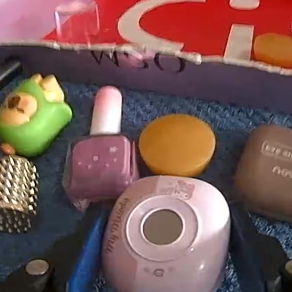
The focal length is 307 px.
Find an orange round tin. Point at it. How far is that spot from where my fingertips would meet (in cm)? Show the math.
Where the fingertips would meet: at (167, 216), depth ≈ 12.9 cm
Orange round tin: at (177, 145), depth ≈ 14.7 cm
Ahead = object depth - fingertip depth = 14.7 - 12.9 = 1.8 cm
Right of the fingertips ≈ 0.5 cm
Down from the fingertips ≈ -3.0 cm
Distance = √(ahead² + right² + down²) = √(1.8² + 0.5² + (-3.0)²) = 3.5 cm
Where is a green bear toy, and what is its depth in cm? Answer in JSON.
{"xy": [31, 117], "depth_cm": 15.2}
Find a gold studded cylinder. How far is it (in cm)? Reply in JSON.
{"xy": [12, 192], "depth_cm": 12.6}
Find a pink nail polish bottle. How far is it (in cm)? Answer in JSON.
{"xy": [99, 165], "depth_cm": 13.9}
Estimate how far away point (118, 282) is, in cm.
9.5
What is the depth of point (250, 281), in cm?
7.9
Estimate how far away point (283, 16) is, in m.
0.274
